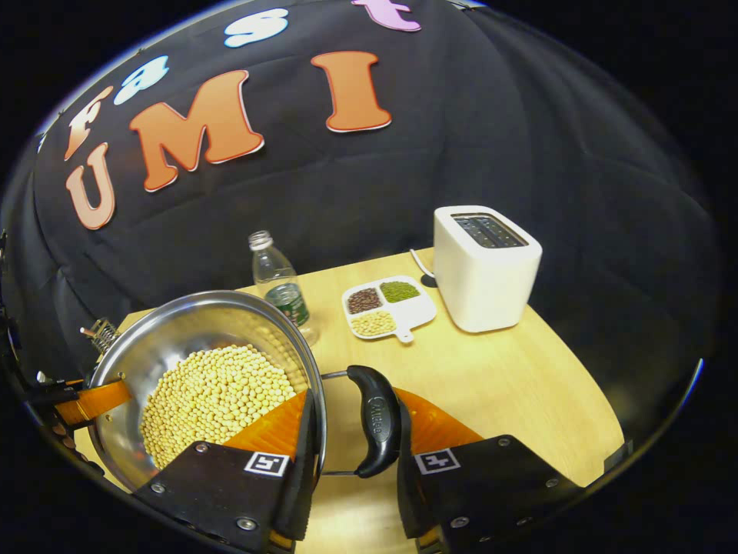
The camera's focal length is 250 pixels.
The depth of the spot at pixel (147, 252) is 47.3 cm.
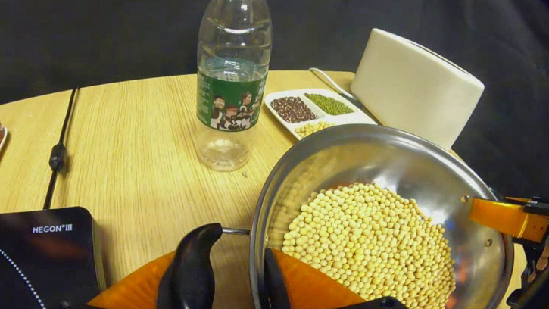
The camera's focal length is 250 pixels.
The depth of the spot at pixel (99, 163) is 20.8 cm.
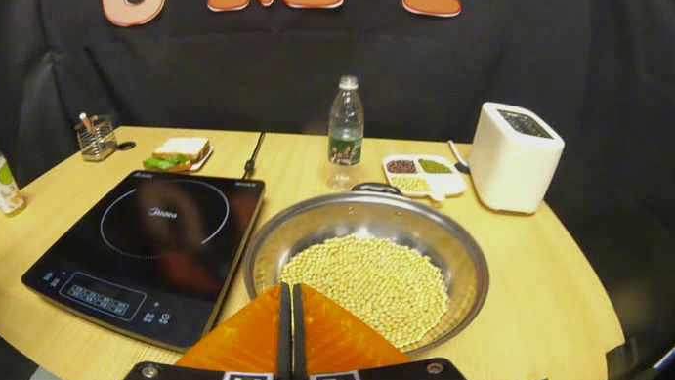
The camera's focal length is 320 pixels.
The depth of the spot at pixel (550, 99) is 72.8 cm.
